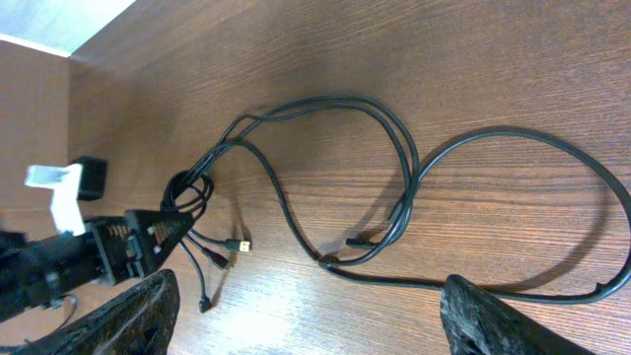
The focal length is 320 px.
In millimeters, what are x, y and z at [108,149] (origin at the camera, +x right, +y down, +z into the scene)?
(-455, -59, 708)

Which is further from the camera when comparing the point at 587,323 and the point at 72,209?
the point at 72,209

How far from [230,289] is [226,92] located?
280 millimetres

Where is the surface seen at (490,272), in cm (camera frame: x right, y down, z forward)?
(14.2, 7.7, 25.4)

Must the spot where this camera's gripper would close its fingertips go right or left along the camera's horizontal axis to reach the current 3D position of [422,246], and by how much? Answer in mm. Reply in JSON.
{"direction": "right", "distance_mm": 99}

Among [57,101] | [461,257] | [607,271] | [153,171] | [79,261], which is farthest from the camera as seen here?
[57,101]

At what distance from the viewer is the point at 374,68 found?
32.1cm

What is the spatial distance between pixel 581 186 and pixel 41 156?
1.067 metres

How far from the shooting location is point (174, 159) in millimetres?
541

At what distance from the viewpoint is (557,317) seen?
228 mm

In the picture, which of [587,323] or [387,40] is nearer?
[587,323]

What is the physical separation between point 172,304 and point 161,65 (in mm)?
595

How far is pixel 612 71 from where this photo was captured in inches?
8.45

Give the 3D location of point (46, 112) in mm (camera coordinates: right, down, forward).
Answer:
(-697, -165, 829)

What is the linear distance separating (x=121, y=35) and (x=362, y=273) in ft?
2.340

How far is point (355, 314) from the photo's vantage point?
1.069 feet

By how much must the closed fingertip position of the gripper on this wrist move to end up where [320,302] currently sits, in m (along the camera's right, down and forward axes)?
(0.009, 0.104, 0.258)

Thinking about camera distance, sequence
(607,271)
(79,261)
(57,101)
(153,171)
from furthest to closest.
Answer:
(57,101)
(153,171)
(79,261)
(607,271)

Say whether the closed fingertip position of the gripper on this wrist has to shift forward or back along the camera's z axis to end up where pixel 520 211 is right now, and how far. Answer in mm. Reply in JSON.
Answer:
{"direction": "forward", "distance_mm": 149}

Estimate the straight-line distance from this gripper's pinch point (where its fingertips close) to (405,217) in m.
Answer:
0.216

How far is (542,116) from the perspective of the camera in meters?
0.237

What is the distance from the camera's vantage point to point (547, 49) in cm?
23.6

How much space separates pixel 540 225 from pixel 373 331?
179mm

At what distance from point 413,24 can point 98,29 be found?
2.580 ft

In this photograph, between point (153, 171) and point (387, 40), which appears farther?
point (153, 171)

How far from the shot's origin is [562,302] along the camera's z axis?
226mm

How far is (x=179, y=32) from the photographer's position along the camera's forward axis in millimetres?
545
